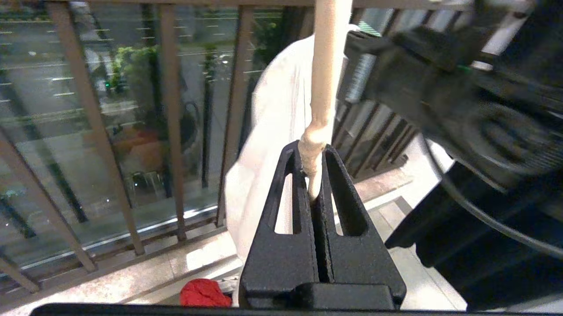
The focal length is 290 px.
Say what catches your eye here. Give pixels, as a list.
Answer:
- hanger (323, 79)

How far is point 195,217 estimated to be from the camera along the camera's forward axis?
0.931 meters

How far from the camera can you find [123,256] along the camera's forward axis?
0.838 meters
